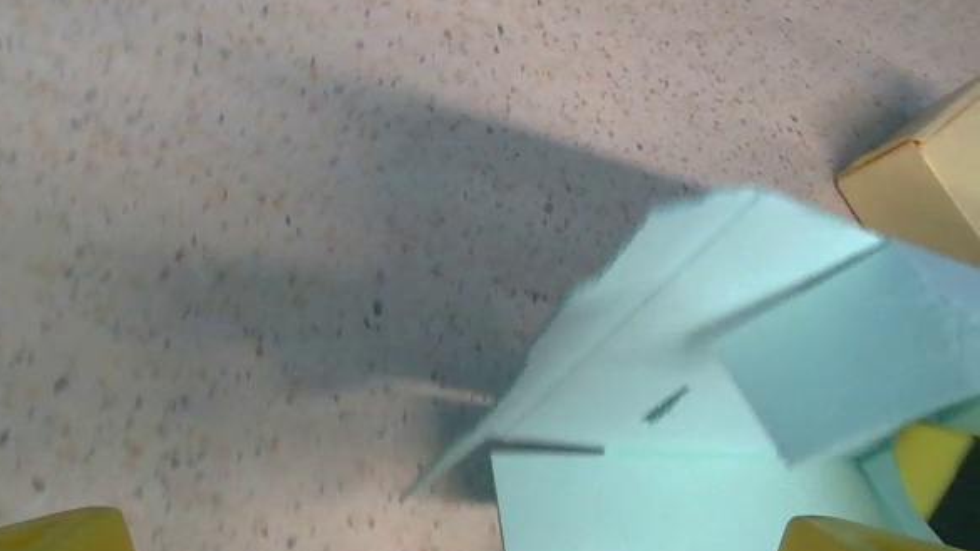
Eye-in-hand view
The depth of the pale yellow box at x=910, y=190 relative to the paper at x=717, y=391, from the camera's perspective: farther.
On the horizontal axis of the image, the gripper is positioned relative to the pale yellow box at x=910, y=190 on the left.
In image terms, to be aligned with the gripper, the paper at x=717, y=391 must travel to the left.
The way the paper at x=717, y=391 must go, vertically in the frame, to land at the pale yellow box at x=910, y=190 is up.
